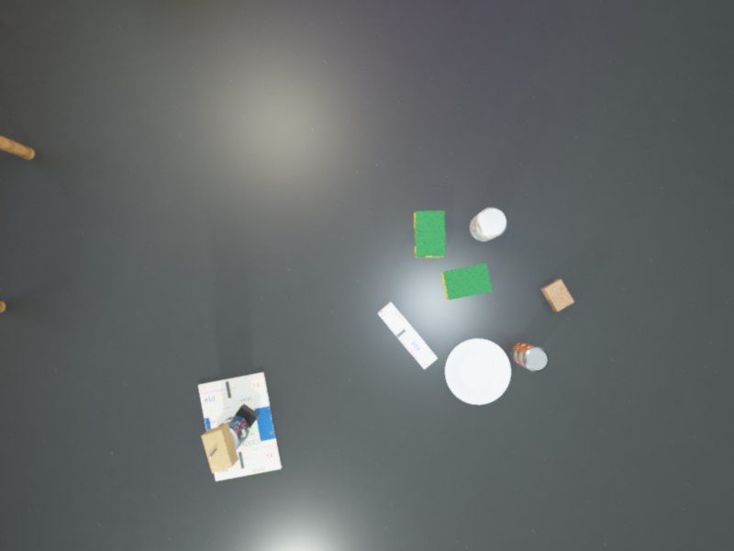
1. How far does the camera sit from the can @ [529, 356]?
Depth: 4.3 feet.
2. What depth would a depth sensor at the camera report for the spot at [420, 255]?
That's 4.7 feet.
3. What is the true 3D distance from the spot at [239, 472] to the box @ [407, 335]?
Around 1.7 feet.
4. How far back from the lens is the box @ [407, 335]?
Roughly 4.5 feet.
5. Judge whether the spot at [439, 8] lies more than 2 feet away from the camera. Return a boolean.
True
